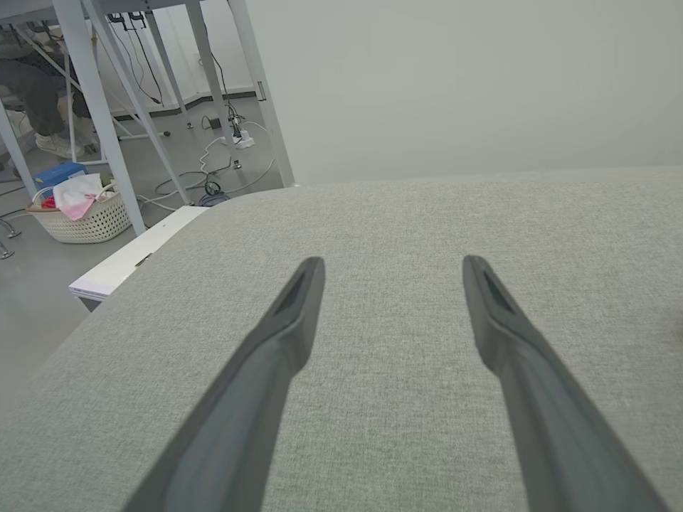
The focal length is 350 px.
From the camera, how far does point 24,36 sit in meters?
1.90

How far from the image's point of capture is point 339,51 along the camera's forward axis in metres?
0.59

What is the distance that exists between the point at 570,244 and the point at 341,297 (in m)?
0.19

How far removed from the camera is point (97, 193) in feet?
4.12

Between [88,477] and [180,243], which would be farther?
[180,243]

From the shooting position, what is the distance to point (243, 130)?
216.4cm

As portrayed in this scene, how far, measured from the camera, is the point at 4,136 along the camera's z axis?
1398 millimetres

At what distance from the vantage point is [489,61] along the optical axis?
0.54m

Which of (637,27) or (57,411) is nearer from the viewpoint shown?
(57,411)

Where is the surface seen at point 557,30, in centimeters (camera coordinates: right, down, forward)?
(33.6, -35.3, 48.7)

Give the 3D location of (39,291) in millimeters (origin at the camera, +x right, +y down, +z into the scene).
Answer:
(-936, 109, 1148)

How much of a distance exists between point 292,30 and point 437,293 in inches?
21.65

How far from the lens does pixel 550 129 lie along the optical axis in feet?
1.90

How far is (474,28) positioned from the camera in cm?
51.4

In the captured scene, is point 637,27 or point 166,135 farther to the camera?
point 166,135

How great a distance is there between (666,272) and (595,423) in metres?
0.26

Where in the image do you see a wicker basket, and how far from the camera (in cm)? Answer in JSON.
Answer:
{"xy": [89, 220], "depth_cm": 122.2}

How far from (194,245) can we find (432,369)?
12.18 inches
